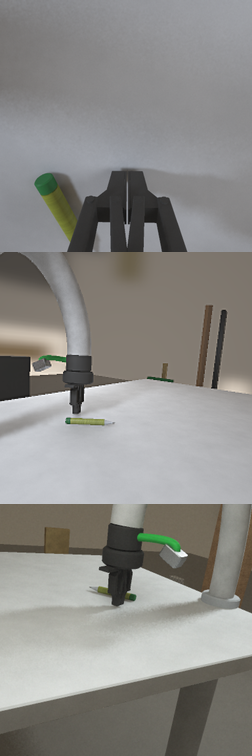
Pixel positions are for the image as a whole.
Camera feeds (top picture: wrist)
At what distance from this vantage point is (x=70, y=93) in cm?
11.3

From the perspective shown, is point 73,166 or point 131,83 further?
point 73,166

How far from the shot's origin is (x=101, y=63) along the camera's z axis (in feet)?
0.34

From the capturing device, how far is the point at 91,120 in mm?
121

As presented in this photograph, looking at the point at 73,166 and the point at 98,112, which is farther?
the point at 73,166

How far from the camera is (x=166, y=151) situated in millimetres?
129

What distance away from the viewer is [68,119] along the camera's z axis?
0.12 m

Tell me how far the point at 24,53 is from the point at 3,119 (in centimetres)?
5.0

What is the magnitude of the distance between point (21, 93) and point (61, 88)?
0.03 meters

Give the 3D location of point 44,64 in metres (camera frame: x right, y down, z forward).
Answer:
(-0.048, -0.036, 0.106)

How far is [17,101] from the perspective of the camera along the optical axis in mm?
117

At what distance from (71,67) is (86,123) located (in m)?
0.04

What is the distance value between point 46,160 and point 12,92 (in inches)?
2.20

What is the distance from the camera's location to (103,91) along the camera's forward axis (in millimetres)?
111

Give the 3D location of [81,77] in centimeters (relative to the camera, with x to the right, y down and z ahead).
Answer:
(-2.7, -2.9, 10.8)

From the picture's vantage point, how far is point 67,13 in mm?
93
